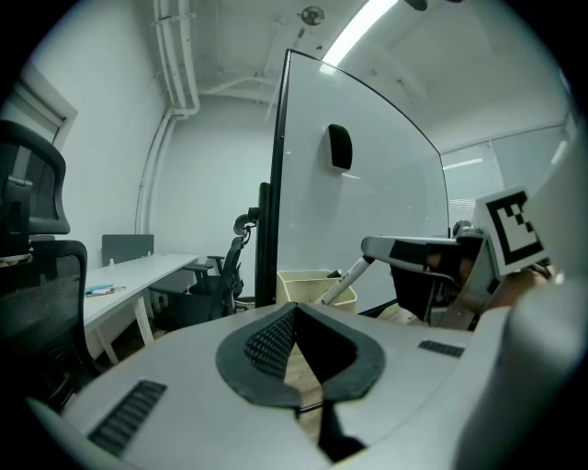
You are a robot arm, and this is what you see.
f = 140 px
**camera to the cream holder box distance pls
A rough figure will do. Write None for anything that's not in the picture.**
The camera is 0.23 meters from the cream holder box.

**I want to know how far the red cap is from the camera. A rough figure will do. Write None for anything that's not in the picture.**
None

